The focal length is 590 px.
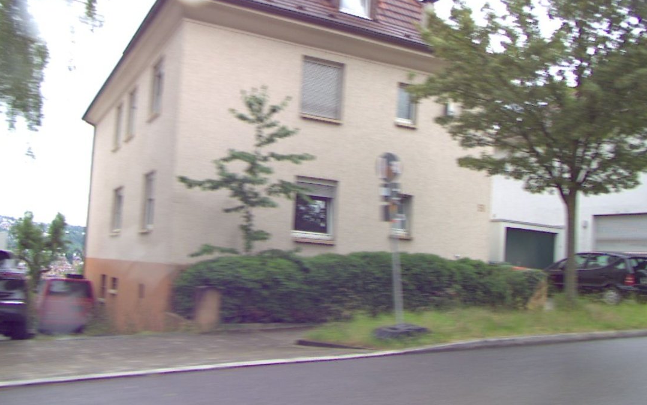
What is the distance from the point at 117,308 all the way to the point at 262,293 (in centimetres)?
750

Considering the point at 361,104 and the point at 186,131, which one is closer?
the point at 186,131

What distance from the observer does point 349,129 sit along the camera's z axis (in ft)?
52.4

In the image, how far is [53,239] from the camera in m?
28.7

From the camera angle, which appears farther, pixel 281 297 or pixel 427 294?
pixel 427 294

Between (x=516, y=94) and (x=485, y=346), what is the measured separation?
4.30 metres

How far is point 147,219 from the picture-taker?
16.1 metres

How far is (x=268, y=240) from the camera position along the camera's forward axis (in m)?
14.6

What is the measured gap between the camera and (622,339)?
401 inches

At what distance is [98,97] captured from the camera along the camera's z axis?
2200 cm

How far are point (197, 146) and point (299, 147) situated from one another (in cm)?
273

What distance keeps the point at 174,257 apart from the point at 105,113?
11004 millimetres

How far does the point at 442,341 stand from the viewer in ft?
28.0

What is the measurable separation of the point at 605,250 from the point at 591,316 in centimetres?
1296

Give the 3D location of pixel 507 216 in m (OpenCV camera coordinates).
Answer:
(6.69, 0.53, 23.19)

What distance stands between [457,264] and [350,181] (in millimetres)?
3339

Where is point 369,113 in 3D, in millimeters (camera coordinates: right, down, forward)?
(1164, -2264, 16322)

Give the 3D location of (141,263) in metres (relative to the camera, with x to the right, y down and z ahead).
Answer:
(-4.77, 1.52, 14.94)

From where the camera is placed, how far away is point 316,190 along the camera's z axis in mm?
15577

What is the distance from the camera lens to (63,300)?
61.9 ft

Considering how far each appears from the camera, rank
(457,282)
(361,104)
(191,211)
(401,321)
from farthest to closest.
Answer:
(361,104) > (457,282) > (191,211) > (401,321)

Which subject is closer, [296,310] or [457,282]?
[296,310]

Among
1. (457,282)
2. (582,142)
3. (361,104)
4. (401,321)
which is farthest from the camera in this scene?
(361,104)
